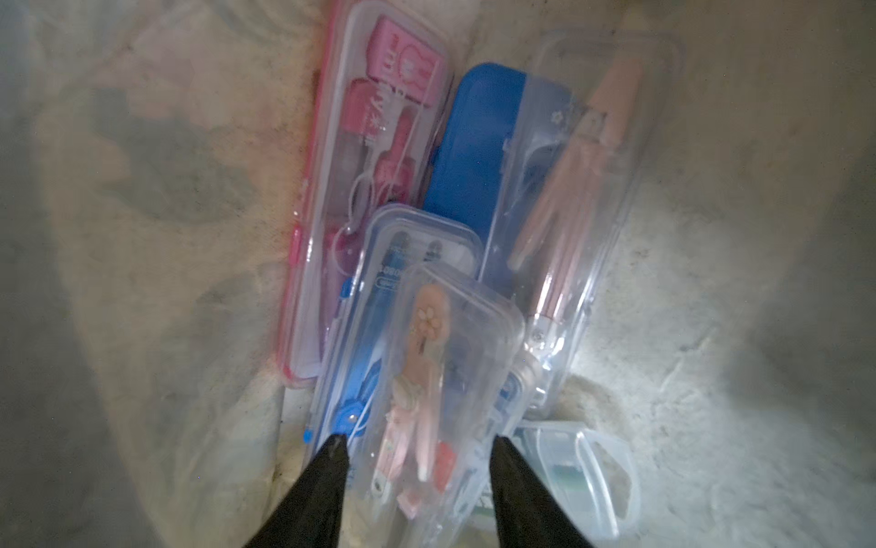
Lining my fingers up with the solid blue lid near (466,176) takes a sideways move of 2 centimetres to the right.
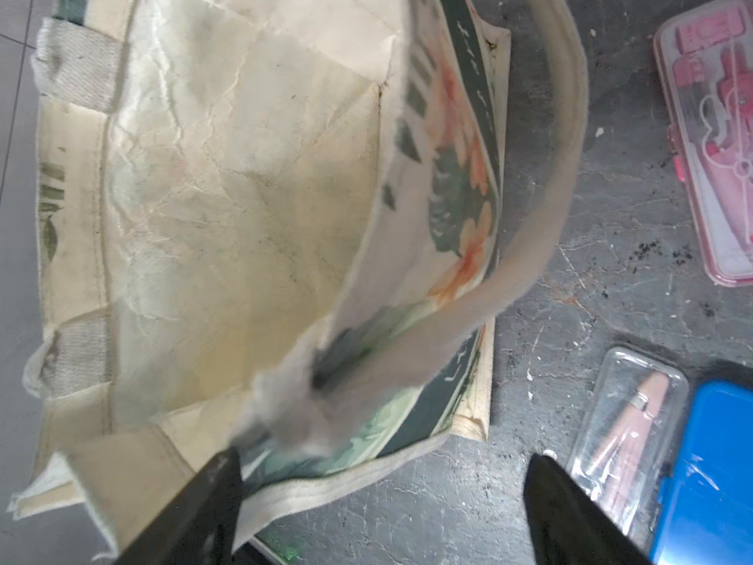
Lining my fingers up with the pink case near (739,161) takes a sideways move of 20 centimetres to the right.
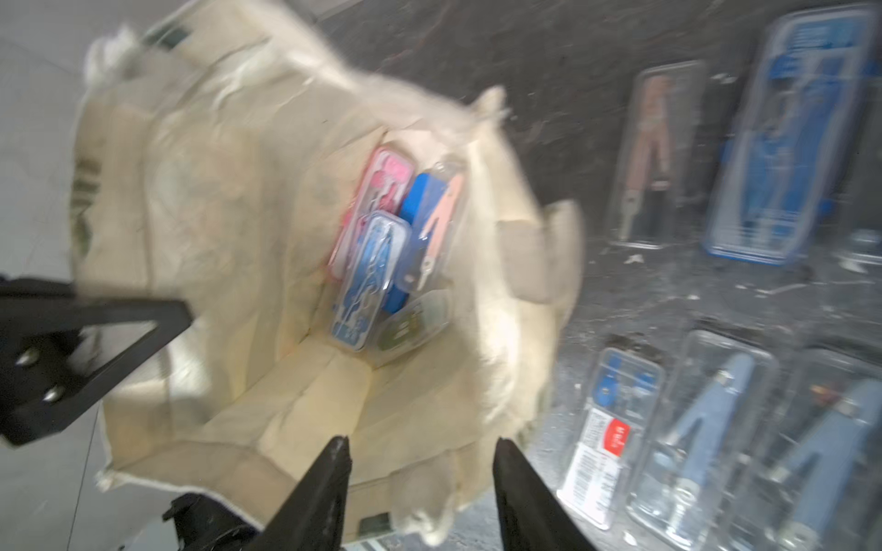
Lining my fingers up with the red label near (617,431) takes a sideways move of 15 centimetres to the right.
